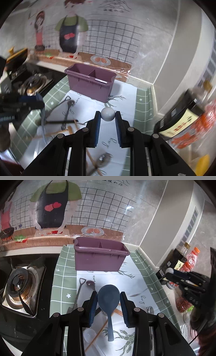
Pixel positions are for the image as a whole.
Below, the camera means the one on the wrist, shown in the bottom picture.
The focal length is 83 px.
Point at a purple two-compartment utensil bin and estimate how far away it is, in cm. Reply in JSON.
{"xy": [99, 257], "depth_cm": 27.8}
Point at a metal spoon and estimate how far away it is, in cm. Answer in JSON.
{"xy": [150, 310], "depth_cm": 25.1}
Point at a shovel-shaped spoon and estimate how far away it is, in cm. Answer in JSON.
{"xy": [78, 295], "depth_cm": 23.9}
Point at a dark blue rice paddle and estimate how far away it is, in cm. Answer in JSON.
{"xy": [109, 299], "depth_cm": 11.8}
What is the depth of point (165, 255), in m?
0.34
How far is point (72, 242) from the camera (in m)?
0.38
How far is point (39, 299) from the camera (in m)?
0.17
